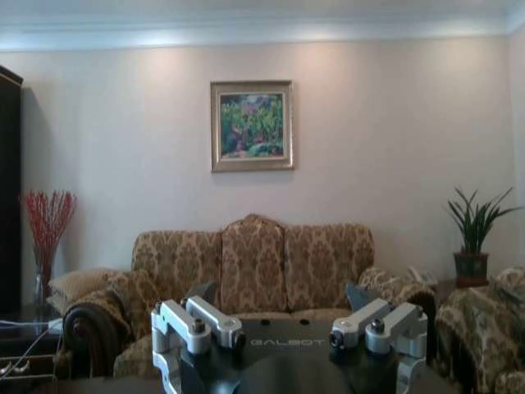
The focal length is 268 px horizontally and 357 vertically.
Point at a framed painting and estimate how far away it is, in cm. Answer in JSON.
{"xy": [251, 125], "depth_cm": 265.8}
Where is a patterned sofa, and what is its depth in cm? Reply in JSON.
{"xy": [246, 280], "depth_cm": 224.0}
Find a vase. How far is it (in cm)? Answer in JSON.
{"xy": [40, 290], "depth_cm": 231.5}
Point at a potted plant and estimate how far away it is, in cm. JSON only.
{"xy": [476, 238], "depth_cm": 239.5}
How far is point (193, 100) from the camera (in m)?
2.671
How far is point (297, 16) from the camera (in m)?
2.702
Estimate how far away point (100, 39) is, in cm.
268.1
